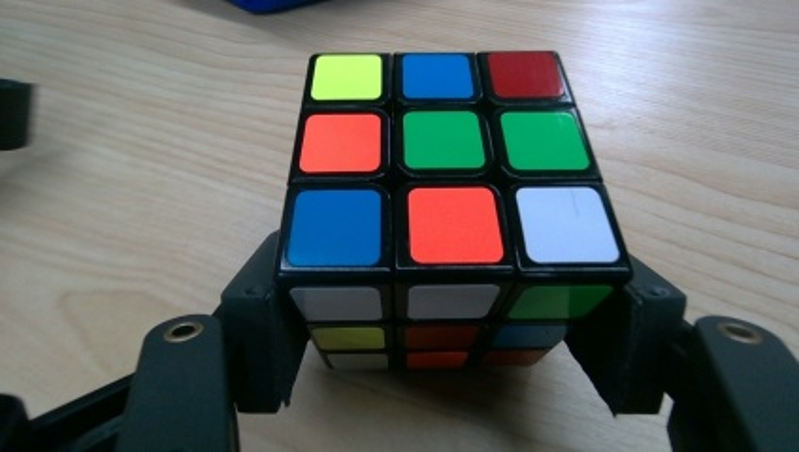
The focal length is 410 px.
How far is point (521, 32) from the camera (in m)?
0.188
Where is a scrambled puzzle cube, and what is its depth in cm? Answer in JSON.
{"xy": [451, 253], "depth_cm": 6.3}
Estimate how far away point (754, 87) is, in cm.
16.4
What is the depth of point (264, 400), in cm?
6.8
